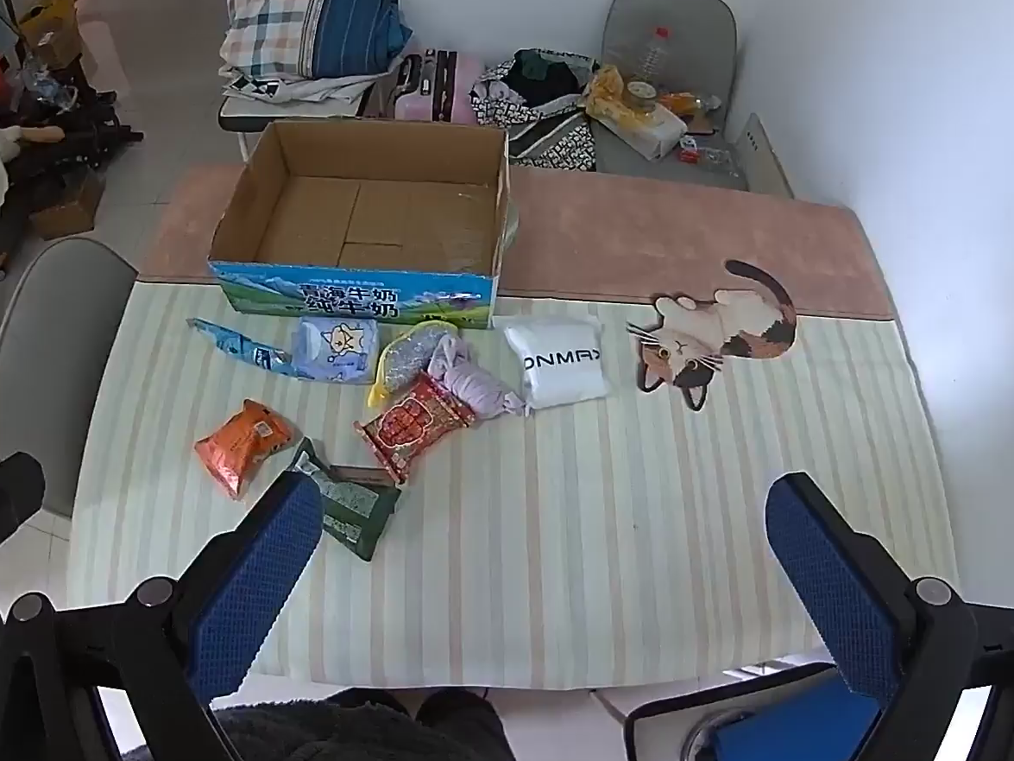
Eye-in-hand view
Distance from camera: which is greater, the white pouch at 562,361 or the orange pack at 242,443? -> Ranking the white pouch at 562,361 and the orange pack at 242,443 by depth, the farther comes out as the white pouch.
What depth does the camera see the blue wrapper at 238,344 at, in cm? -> The distance from the camera to the blue wrapper at 238,344 is 57.8 centimetres.
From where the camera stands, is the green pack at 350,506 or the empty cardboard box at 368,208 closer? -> Comparing the green pack at 350,506 and the empty cardboard box at 368,208, the smaller distance from the camera belongs to the green pack.
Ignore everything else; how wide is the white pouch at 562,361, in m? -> The real width of the white pouch at 562,361 is roughly 0.096 metres.
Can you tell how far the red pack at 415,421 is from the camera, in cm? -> Measured from the camera, the red pack at 415,421 is 58.1 centimetres away.
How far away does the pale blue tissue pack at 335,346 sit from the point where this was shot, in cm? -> The depth of the pale blue tissue pack at 335,346 is 59.3 centimetres.
